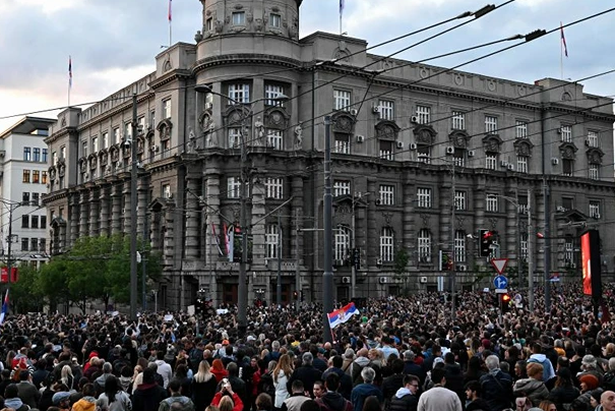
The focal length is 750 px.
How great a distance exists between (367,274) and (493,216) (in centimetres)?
1890

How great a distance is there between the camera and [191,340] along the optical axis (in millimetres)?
19362

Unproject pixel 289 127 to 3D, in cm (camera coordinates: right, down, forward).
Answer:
(-155, -655, 6288)

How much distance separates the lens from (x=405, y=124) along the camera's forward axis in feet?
231

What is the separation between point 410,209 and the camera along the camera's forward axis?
70.4m

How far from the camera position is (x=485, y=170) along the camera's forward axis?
75896 millimetres

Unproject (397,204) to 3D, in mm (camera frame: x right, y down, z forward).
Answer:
(8419, -45, 69967)

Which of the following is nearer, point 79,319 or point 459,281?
point 79,319

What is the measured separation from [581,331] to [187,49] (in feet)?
166

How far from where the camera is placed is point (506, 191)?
78433 millimetres

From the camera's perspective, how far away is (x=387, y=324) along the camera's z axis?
2624 cm

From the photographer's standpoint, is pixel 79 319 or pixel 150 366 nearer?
pixel 150 366

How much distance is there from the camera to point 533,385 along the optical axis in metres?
10.7

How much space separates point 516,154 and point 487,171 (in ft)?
20.0

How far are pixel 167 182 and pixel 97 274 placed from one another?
1043 centimetres

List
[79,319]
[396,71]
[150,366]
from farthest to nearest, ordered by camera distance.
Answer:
1. [396,71]
2. [79,319]
3. [150,366]

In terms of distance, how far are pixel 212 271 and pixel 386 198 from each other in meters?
19.0

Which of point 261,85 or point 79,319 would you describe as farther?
point 261,85

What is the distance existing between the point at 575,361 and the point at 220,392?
7.48 meters

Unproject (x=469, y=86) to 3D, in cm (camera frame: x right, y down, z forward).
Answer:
(1634, -1199, 7652)

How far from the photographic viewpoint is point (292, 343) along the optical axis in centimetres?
1959

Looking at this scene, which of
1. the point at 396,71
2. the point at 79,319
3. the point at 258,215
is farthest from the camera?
the point at 396,71

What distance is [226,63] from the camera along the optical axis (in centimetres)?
6085
